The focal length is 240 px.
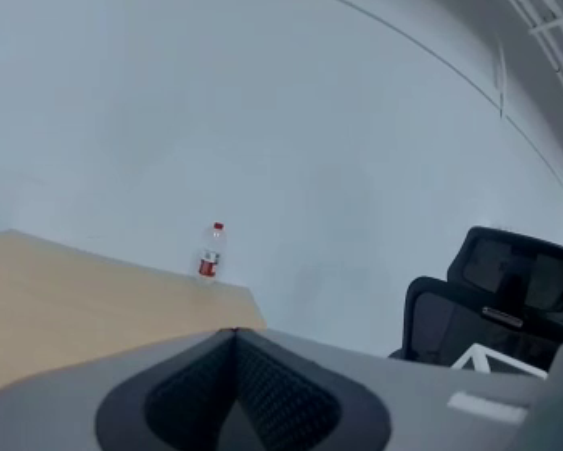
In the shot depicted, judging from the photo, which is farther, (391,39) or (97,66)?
(391,39)

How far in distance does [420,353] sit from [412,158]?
90.4 centimetres

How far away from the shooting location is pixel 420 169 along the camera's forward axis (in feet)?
3.889

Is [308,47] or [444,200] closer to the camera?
[308,47]

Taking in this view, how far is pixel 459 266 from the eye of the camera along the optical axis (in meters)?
0.587

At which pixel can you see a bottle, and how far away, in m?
[211, 252], 0.816 m

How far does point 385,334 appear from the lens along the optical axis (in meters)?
1.241

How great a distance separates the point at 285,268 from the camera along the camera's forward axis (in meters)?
0.987

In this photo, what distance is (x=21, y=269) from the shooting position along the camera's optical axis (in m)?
0.428

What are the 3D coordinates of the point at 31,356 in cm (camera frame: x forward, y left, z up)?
(24.3, 39.3, -22.6)

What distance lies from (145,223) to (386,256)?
3.550 ft

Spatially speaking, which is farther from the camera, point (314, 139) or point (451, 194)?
point (451, 194)

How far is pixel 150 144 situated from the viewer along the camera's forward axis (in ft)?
2.471

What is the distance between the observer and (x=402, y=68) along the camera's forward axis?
3.584 ft

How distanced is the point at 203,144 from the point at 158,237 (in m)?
0.382

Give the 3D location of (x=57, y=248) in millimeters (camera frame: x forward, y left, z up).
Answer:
(634, 778, -94)

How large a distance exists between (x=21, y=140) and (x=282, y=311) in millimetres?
1266

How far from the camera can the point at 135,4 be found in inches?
25.31
